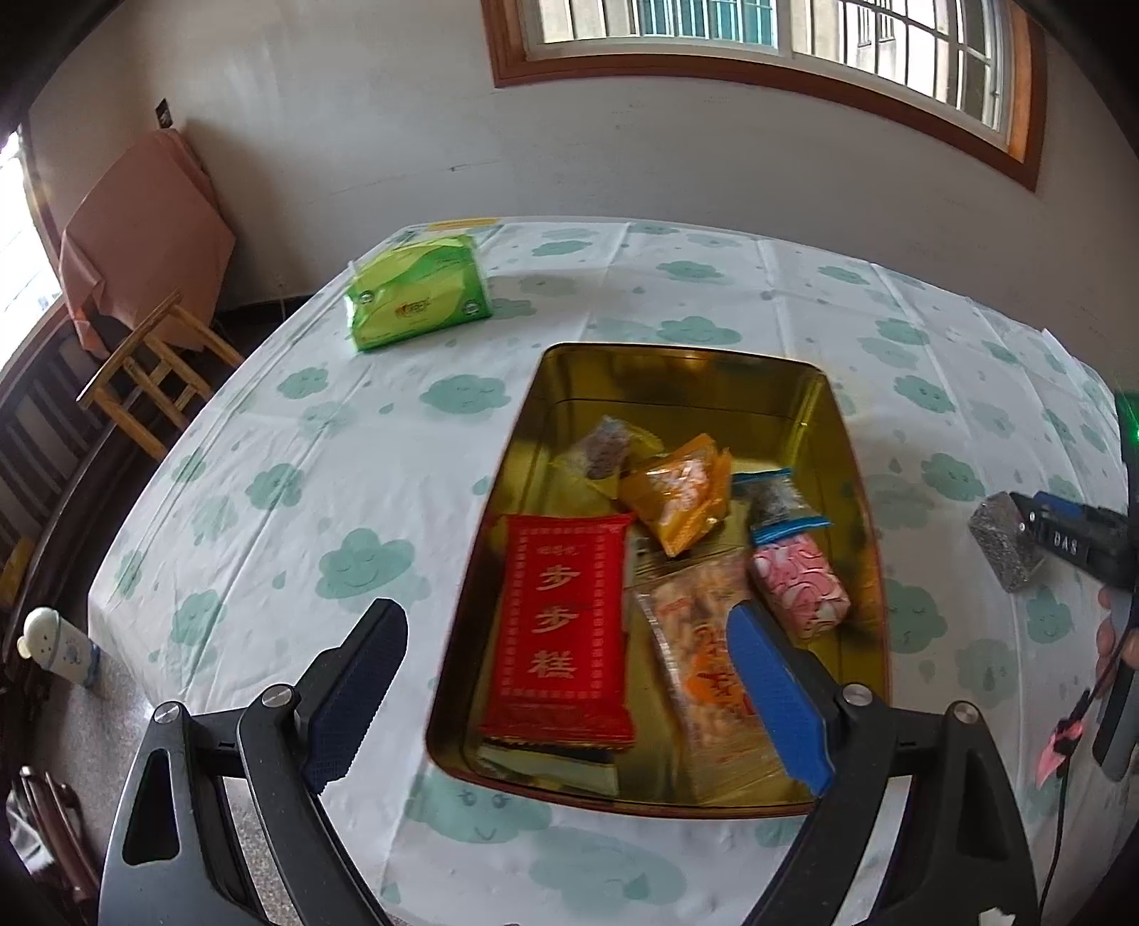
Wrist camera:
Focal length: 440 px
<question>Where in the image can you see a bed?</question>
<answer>not found</answer>
<question>Find the green tissue pack and give the pixel.</question>
<answer>421,293</answer>
<question>the depth at the red pack @ 563,627? Measure in millimetres. Roughly is fine. Just the number.</question>
<answer>175</answer>
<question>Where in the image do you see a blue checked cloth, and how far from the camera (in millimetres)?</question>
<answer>not visible</answer>
<question>Give the pixel coordinates of the cloud-print cloth.</question>
<answer>357,442</answer>
